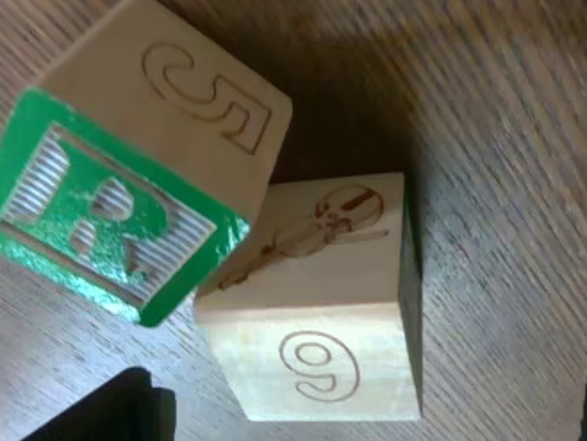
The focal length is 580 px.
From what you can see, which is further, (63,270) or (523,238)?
(523,238)

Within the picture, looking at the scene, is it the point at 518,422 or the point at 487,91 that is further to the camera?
the point at 518,422

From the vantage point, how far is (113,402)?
0.280 feet

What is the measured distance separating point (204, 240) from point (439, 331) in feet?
0.228

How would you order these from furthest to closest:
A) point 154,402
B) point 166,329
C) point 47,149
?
point 166,329, point 154,402, point 47,149

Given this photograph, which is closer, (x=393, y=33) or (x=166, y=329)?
(x=393, y=33)

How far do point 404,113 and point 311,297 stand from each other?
34 mm

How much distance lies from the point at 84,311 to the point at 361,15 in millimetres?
98

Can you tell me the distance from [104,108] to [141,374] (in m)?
0.046

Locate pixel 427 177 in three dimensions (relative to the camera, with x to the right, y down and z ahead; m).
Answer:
(0.024, -0.008, 0.100)

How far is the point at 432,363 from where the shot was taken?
0.441ft

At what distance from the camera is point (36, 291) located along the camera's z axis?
0.465ft

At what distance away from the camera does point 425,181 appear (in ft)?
0.332

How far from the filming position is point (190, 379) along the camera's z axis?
0.509ft

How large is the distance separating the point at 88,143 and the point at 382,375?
5.3 cm

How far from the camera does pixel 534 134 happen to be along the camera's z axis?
0.299 feet

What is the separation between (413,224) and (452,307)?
2.5 centimetres

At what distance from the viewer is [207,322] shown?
0.087 m

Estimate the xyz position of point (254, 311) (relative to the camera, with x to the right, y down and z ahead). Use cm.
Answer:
(-0.5, 1.3, 8.4)

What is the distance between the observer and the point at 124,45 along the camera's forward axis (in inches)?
3.03

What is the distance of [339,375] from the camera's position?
0.294 feet

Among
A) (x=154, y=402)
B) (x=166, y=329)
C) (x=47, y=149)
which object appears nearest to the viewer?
(x=47, y=149)

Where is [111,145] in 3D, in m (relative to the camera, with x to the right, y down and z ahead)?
(-0.021, -0.009, 0.069)
